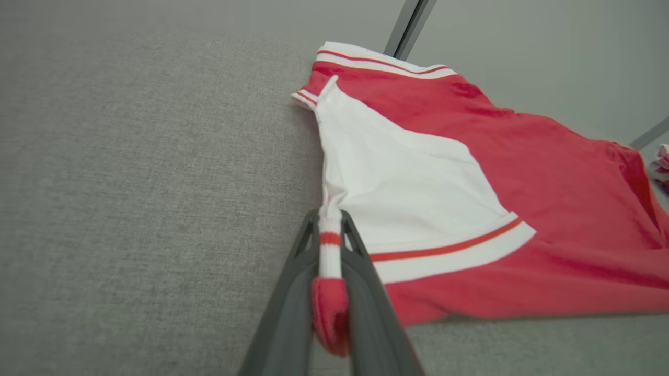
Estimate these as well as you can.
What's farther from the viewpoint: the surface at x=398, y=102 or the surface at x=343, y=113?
surface at x=398, y=102
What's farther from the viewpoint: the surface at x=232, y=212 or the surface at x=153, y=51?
surface at x=153, y=51
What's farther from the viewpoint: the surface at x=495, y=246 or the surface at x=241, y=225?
surface at x=495, y=246
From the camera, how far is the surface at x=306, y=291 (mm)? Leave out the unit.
68
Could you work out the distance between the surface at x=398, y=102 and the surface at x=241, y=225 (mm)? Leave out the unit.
180
